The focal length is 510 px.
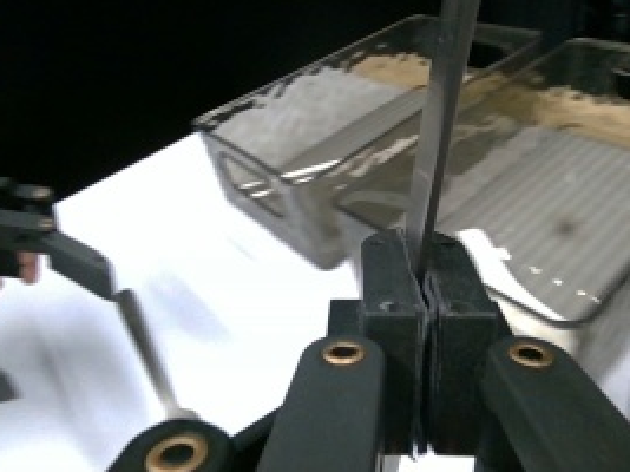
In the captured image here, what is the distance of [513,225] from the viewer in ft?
1.140

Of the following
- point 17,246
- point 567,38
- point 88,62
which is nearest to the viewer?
point 17,246

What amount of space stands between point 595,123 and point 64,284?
450mm

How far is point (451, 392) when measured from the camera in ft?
0.256

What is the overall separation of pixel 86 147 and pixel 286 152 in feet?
1.841

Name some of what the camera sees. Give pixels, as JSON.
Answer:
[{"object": "knife", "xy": [447, 100]}]

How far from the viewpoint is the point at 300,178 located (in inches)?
17.81

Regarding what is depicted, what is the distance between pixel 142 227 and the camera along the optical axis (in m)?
0.461

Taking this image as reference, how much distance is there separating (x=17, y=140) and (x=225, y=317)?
0.655m

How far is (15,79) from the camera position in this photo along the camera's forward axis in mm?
800

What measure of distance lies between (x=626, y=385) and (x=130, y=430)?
0.271 meters

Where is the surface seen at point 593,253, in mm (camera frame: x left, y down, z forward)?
(-174, 11, 306)

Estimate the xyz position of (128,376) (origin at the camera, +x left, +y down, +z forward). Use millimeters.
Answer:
(117, 89, 335)

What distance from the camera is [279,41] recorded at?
1.126 meters

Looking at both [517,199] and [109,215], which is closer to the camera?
[517,199]

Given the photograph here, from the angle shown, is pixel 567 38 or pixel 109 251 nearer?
pixel 109 251

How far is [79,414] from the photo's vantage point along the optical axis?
12.74 inches

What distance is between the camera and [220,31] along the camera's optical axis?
101.0cm
